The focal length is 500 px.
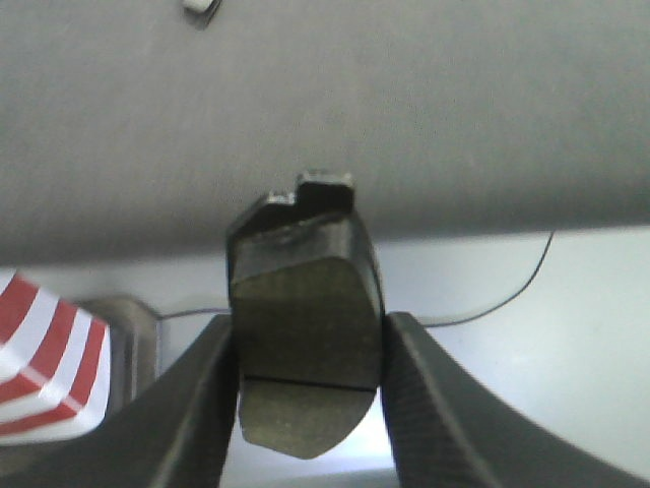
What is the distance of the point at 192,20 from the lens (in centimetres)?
50.9

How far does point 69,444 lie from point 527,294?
1.21 metres

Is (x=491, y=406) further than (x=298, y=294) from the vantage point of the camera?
No

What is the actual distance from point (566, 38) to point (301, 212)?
1.855ft

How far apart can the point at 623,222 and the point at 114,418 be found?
19.57 inches

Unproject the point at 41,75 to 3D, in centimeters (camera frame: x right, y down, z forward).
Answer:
(-24.3, -13.1, 45.5)

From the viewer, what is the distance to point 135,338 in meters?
1.11

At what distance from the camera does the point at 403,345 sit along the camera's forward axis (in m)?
0.10

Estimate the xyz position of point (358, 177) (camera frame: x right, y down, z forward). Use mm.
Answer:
(39, -39, 434)

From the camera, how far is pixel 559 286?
117.5cm

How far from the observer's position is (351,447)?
903 mm

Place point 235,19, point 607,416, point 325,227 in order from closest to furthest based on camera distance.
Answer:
point 325,227 → point 235,19 → point 607,416

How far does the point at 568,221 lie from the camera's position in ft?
1.50

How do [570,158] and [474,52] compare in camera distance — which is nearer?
[570,158]

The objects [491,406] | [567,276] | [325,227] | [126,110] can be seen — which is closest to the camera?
[491,406]

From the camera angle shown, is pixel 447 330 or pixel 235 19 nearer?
pixel 235 19

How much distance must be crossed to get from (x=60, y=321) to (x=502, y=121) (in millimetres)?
718

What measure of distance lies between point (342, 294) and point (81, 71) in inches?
17.53

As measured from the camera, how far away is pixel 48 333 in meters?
0.77

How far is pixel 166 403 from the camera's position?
3.17 inches

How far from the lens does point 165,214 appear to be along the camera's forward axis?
1.337 feet

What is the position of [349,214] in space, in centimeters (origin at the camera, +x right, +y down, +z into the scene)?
(0.7, -0.2, 10.0)

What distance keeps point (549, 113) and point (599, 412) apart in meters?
0.73
